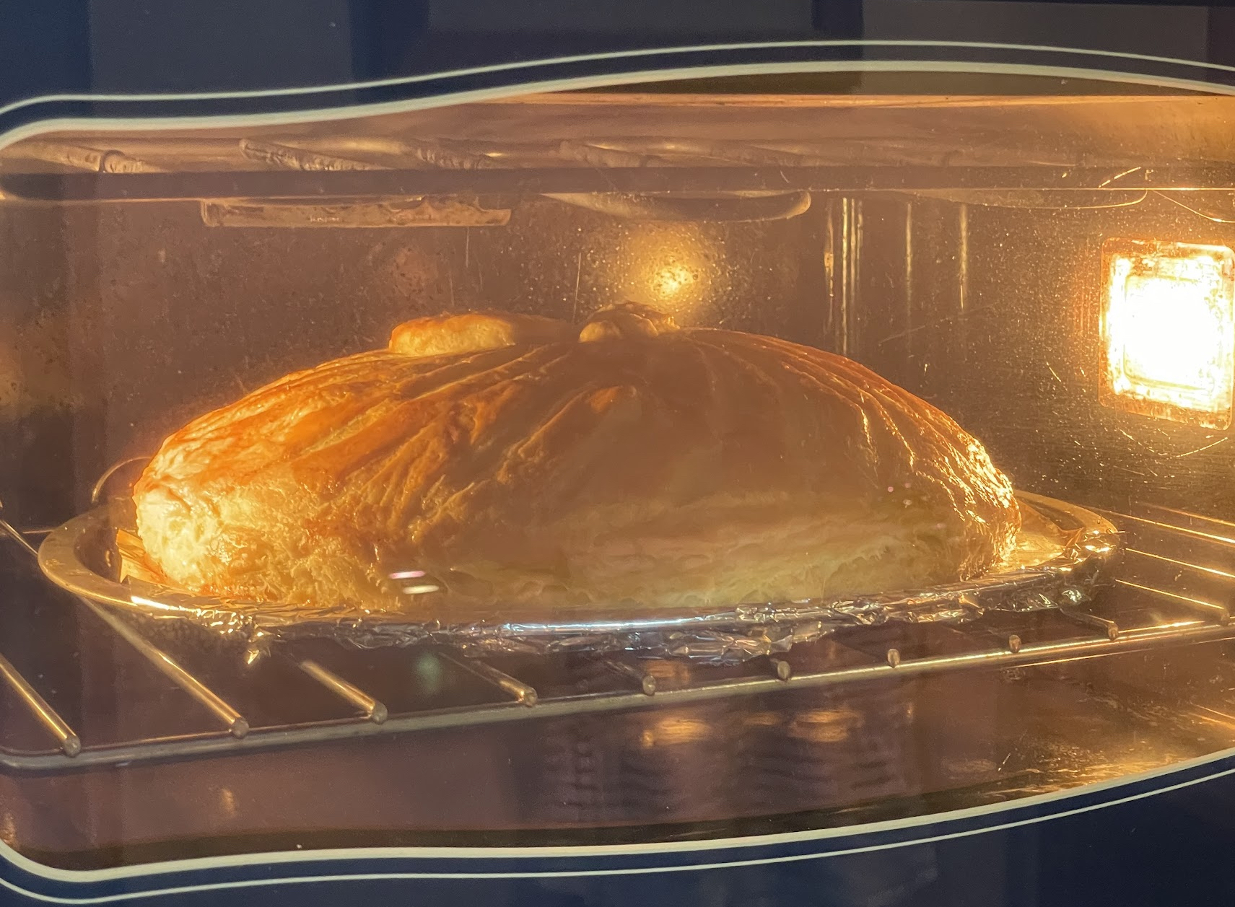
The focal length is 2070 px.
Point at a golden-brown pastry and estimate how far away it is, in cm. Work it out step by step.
Position in the image: (573, 472)
Opposite edges: (141, 479), (1000, 472)
Apparent span = √((1000 − 141)² + (479 − 472)²) = 859 px
Physical span ≈ 27.9 cm
Depth = focal length × physical span / apparent span = 2070 × 27.9 / 859 = 67.2 cm
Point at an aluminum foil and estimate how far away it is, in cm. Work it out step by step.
Position in the image: (714, 633)
Opposite edges: (55, 581), (1106, 574)
Apparent span = √((1106 − 55)² + (581 − 574)²) = 1051 px
Physical span ≈ 33.1 cm
Depth = focal length × physical span / apparent span = 2070 × 33.1 / 1051 = 65.2 cm
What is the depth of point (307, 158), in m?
0.628
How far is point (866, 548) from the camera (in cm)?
68.3
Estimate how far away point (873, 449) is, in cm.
68.9
